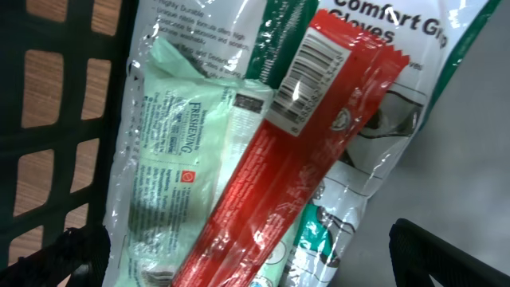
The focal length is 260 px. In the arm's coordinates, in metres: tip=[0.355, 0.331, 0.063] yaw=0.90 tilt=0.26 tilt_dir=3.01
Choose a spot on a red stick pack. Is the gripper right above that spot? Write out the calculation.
Red stick pack: at (346, 67)
Going straight down, the gripper lands at: (252, 235)
Offset right in the image ≈ 0.029 m
Offset up in the image ≈ 0.060 m
Image right, in the arm's axes = (cos(yaw), sin(yaw)) = (cos(0.90), sin(0.90)) = (0.622, 0.783)
Image up, in the arm's axes = (-sin(yaw), cos(yaw)) = (-0.783, 0.622)
Move = offset right * image right + offset up * image up = 0.029 * (0.622, 0.783) + 0.060 * (-0.783, 0.622) = (-0.029, 0.060) m
Goal = tip + move = (0.355, 0.331) + (-0.029, 0.060) = (0.326, 0.391) m
Length of the move = sqrt((-0.029)^2 + 0.060^2) = 0.067 m
Lined up (within 0.02 m)? 0.067 >= 0.02, so no
